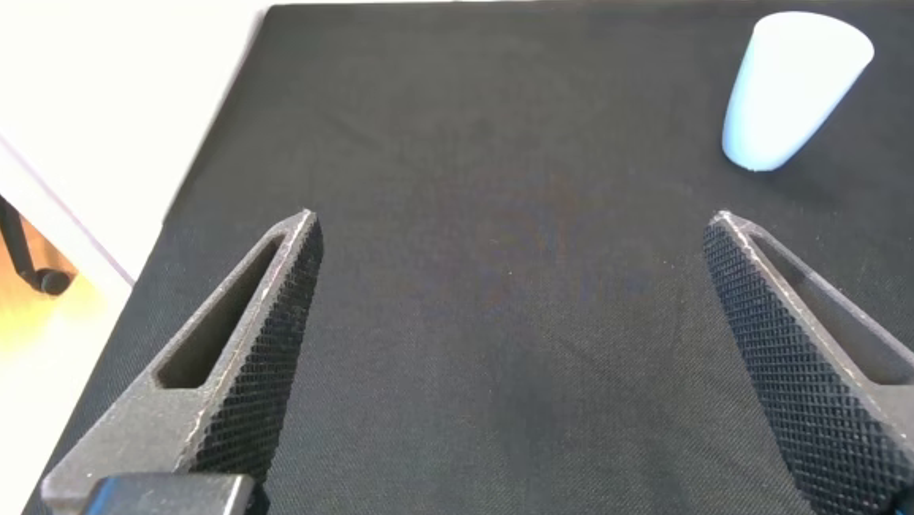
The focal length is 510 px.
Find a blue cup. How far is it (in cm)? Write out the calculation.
Position in the image: (789, 91)
Endpoints: (743, 56), (826, 118)
Size in the image = √((826 - 743)² + (118 - 56)²) = 104 px
Physical size ≈ 7.4 cm
Distance from the camera = focal length · physical size / size in the image = 510 · 7.4 / 104 = 36.3 cm
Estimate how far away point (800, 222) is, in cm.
38.7
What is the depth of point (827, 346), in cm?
8.1
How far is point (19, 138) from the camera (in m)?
0.34
